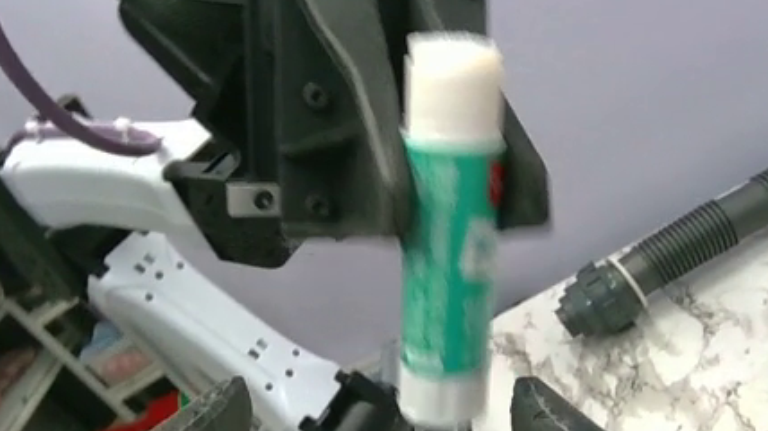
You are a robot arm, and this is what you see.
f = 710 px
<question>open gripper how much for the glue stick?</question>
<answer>1.6 cm</answer>
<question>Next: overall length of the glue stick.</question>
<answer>7.7 cm</answer>
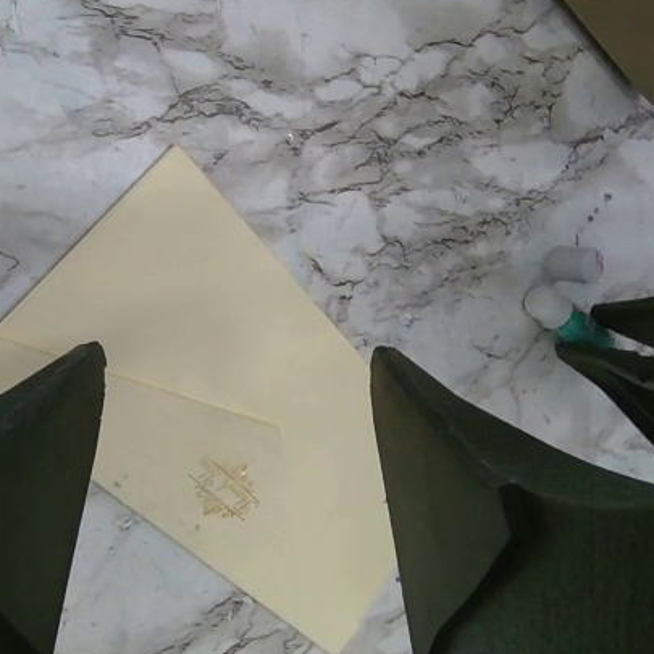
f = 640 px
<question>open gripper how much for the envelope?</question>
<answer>11.1 cm</answer>
